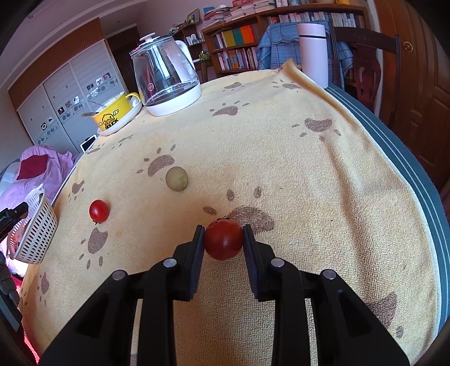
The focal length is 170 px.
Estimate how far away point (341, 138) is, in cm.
17.7
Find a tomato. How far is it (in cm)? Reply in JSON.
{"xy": [224, 236], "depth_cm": 10.9}
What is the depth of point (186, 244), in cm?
9.5
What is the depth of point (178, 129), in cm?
28.3
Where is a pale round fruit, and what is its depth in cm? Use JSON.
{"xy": [177, 181], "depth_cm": 17.8}
